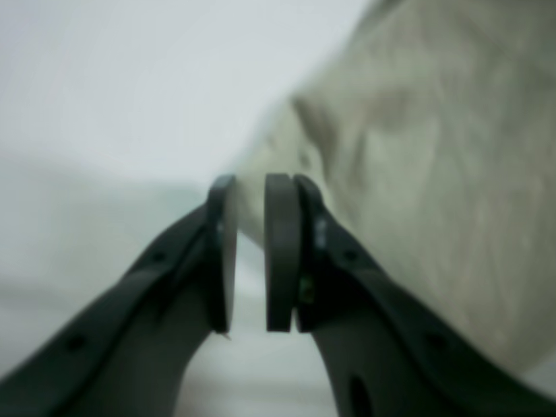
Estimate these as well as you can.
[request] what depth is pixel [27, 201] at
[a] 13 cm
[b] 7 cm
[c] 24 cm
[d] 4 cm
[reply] c
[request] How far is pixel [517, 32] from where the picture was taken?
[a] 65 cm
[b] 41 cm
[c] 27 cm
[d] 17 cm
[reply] d
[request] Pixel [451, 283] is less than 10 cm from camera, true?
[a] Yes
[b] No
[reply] b
